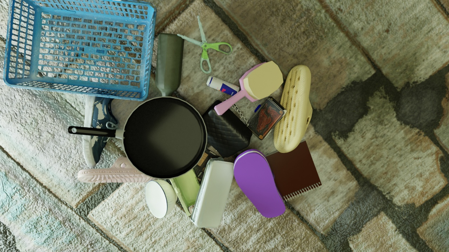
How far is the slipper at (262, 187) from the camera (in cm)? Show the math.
Opposite edges: (244, 151), (271, 218)
Physical size across the line of sight ≈ 22.1 cm
Apparent size = sqrt((271 - 244)^2 + (218 - 151)^2) = 72 px
Focal length ≈ 320 px
Depth = focal length * physical size / apparent size = 320 * 22.1 / 72 = 98.2 cm
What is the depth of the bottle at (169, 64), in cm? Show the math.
Opposite edges: (171, 34), (167, 96)
Physical size across the line of sight ≈ 17.7 cm
Apparent size = sqrt((171 - 167)^2 + (96 - 34)^2) = 62 px
Depth = focal length * physical size / apparent size = 320 * 17.7 / 62 = 91.4 cm
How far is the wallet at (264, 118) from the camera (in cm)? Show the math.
Opposite edges: (278, 102), (252, 132)
Physical size across the line of sight ≈ 11.8 cm
Apparent size = sqrt((278 - 252)^2 + (132 - 102)^2) = 40 px
Depth = focal length * physical size / apparent size = 320 * 11.8 / 40 = 94.4 cm
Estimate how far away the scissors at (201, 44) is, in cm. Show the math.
Opposite edges: (177, 34), (211, 70)
Physical size across the line of sight ≈ 14.1 cm
Apparent size = sqrt((211 - 177)^2 + (70 - 34)^2) = 50 px
Depth = focal length * physical size / apparent size = 320 * 14.1 / 50 = 90.2 cm
